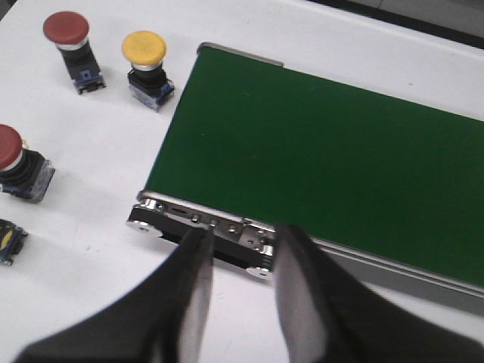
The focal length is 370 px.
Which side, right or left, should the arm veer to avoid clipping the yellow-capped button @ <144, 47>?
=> right
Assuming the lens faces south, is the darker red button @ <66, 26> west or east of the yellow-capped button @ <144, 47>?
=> east
